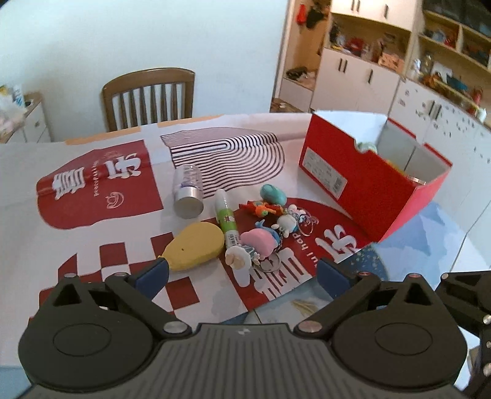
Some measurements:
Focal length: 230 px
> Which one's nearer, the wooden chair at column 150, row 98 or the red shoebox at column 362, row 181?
red shoebox
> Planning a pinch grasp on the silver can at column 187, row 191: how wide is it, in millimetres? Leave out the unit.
38
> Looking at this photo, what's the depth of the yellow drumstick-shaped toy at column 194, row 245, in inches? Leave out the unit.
10
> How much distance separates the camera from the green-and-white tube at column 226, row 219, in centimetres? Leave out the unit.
28
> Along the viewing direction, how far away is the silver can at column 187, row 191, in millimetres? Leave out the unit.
277
